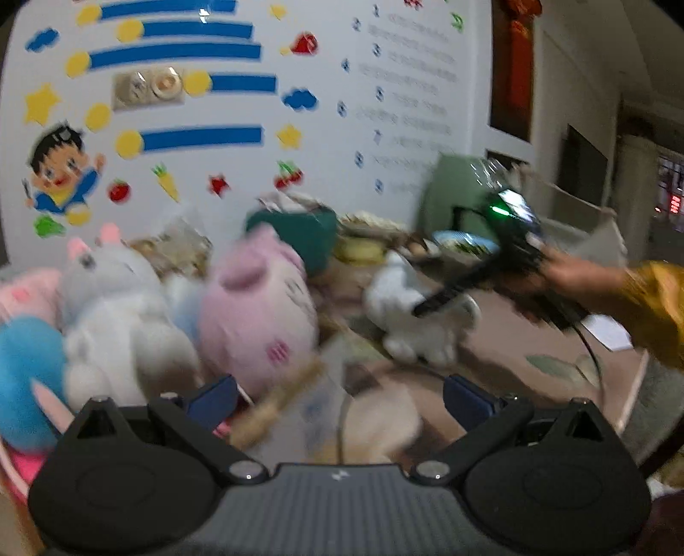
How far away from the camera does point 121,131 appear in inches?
19.84

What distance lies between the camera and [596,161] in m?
1.612

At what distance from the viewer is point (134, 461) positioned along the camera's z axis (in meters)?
0.053

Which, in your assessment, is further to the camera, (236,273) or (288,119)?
(288,119)

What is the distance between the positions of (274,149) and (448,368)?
0.636m

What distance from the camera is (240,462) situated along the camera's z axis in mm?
62

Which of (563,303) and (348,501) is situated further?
(563,303)

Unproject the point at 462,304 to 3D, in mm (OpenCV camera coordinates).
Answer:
(149, 4, 367)

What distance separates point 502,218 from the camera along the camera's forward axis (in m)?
0.274

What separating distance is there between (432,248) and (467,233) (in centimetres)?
11.0

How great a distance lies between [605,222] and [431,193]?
0.690 meters

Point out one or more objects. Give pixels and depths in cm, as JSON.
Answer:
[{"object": "pink plush", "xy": [256, 308], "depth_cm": 19.4}]

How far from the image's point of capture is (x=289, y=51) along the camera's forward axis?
605mm

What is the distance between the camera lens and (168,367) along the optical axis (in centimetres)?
17.5

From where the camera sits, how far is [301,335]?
8.69 inches

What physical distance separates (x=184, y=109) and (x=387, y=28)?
2.046 ft

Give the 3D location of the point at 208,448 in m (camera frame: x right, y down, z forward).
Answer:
(-0.031, 0.035, 0.065)

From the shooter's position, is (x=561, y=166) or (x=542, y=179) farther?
(x=561, y=166)
